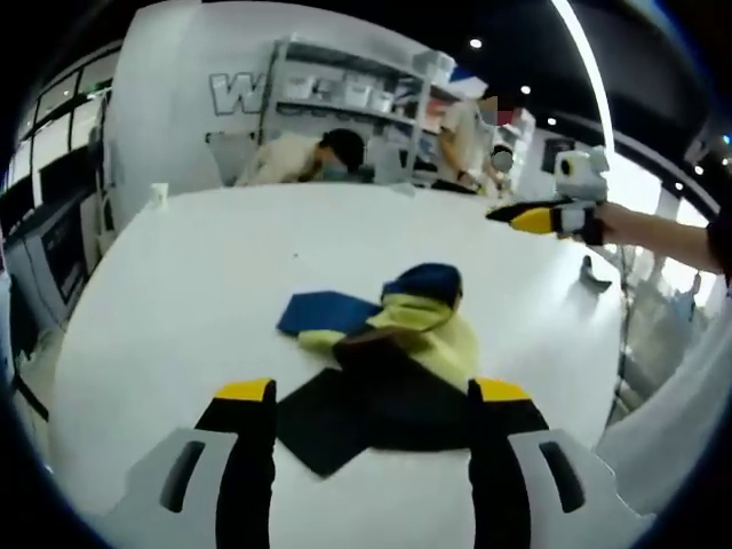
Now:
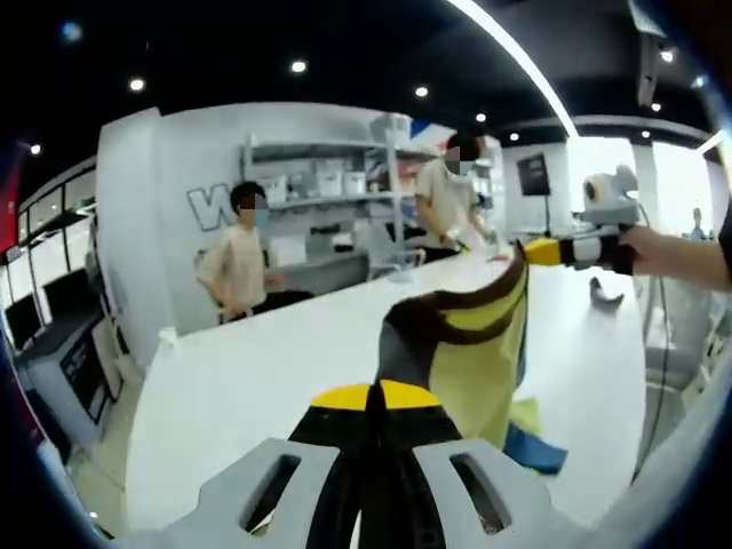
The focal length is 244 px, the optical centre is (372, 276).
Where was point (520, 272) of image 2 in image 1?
moved
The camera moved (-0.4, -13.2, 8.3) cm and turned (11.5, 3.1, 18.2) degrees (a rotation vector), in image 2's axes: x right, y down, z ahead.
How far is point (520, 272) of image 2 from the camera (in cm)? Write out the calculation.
Same point in image 1: it moved, so can't triangulate
Estimated depth ~ 18.2 cm
